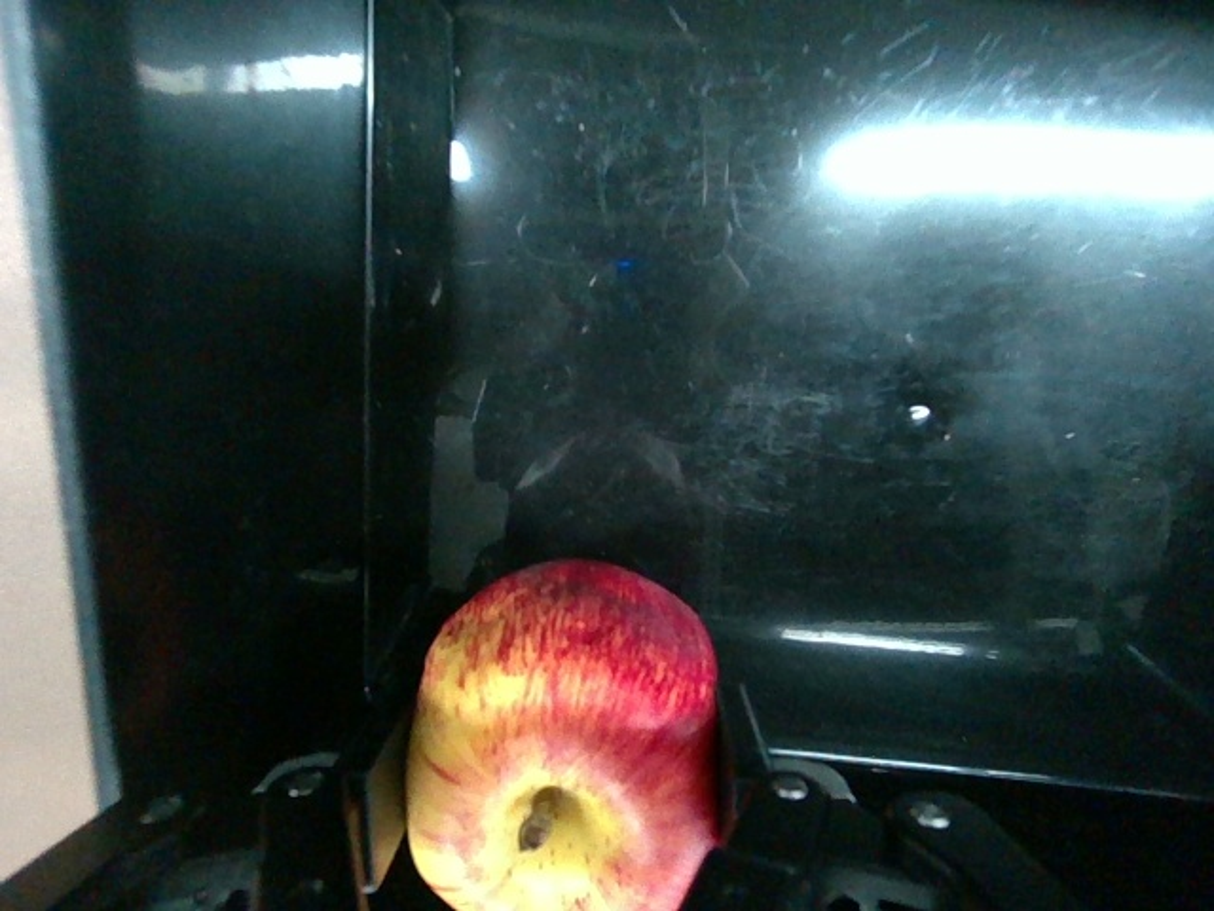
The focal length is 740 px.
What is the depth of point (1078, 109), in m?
0.17
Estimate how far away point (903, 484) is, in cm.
20.2
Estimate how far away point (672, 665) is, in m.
0.14
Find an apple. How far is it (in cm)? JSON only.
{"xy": [562, 731], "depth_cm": 12.7}
